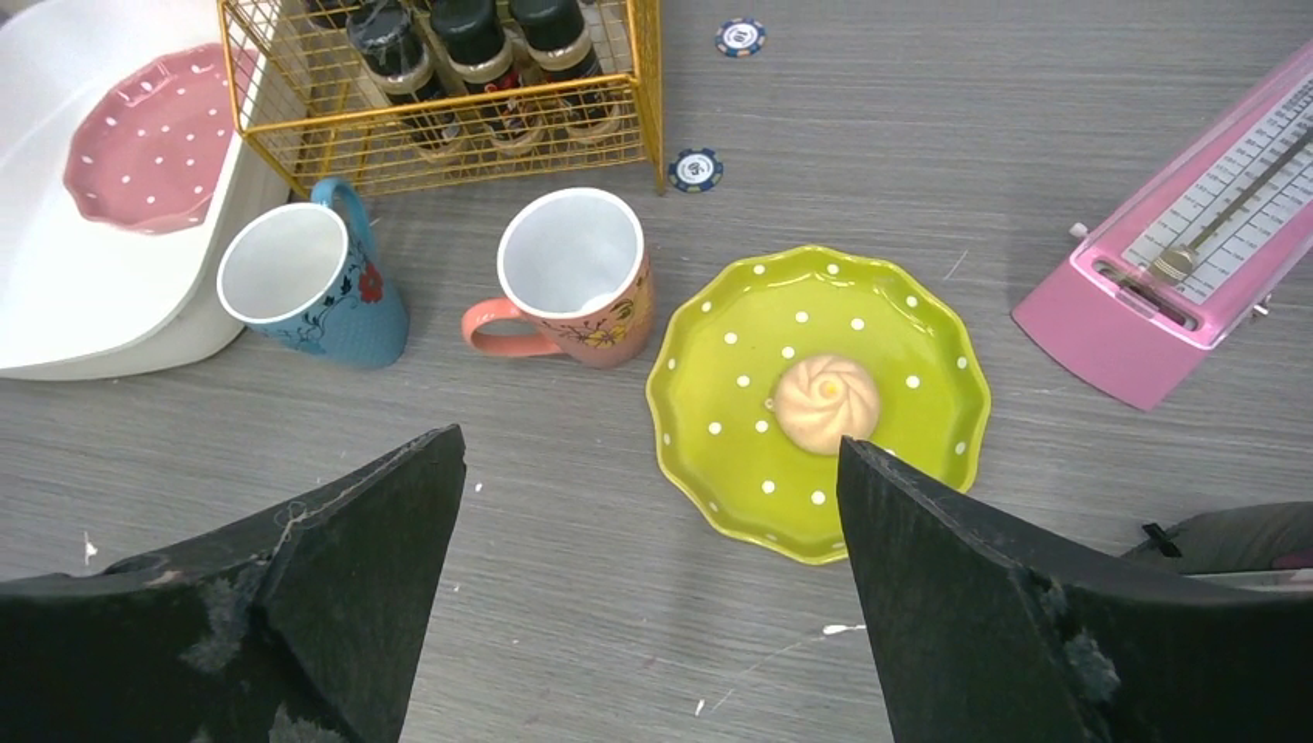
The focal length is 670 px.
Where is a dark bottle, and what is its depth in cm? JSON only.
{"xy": [490, 58], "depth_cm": 40.6}
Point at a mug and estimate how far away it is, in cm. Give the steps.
Position in the image: (302, 254)
Edges: (273, 209), (335, 361)
Span in the image = √((335 − 273)² + (361 − 209)²) = 164 px
Physical span ≈ 9.9 cm
Depth = focal length × physical span / span in the image = 670 × 9.9 / 164 = 40.4 cm
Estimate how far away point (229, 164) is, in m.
0.46
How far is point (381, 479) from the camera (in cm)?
11.0
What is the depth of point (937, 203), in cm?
45.4
